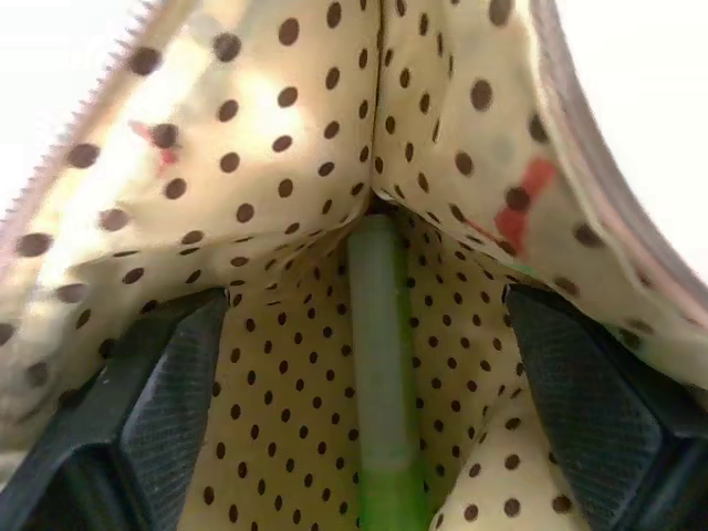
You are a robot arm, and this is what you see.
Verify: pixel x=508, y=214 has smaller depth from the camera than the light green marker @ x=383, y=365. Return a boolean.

True

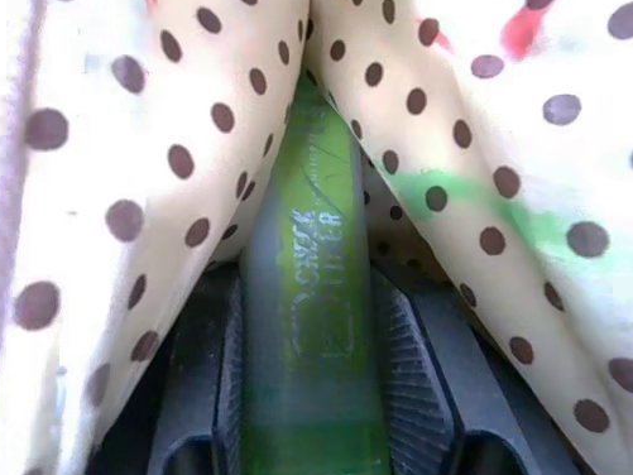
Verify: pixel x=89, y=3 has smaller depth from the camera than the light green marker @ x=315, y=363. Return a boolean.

True

